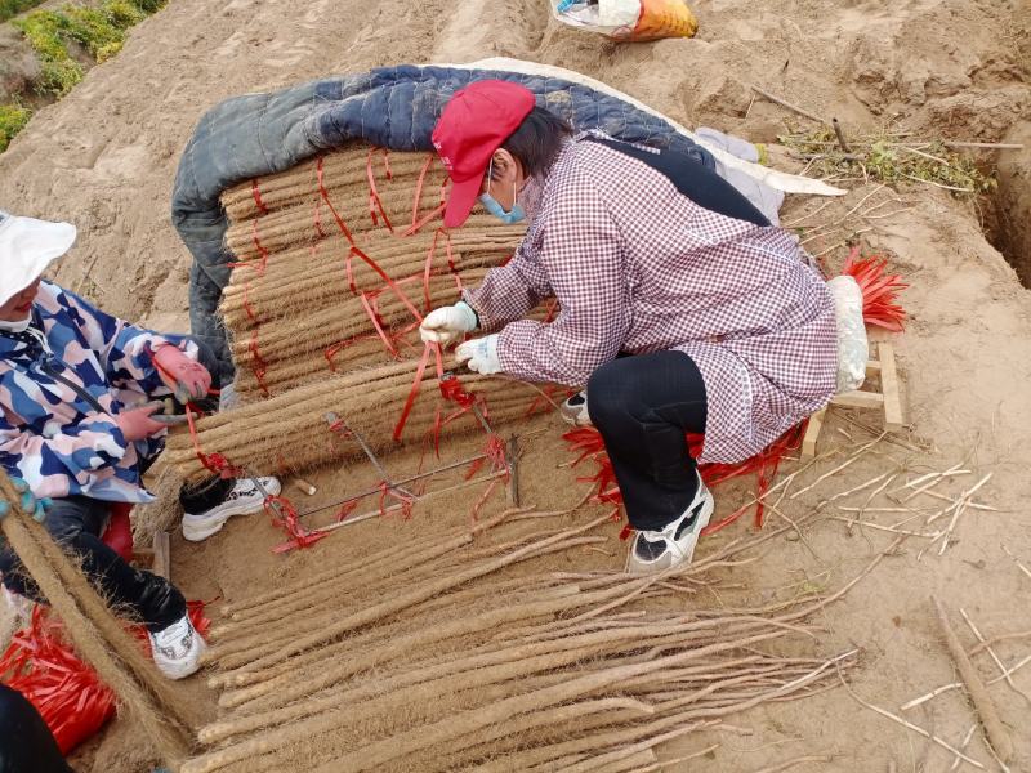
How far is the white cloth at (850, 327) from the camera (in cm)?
238.9
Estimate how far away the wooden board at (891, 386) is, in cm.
272.4
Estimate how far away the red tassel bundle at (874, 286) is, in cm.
307.8
